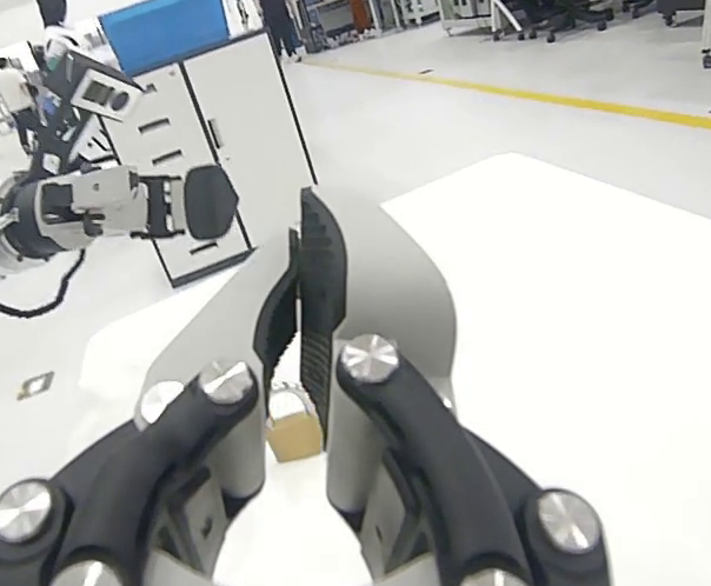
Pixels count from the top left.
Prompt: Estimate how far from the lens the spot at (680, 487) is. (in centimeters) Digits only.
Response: 32.1

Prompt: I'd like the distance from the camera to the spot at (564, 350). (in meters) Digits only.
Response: 0.427

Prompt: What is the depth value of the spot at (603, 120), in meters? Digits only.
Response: 2.516

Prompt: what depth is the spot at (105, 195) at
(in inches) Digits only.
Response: 15.2

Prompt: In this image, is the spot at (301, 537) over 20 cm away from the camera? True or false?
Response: True

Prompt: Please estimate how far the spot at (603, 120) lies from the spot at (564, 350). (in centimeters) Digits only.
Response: 241.8

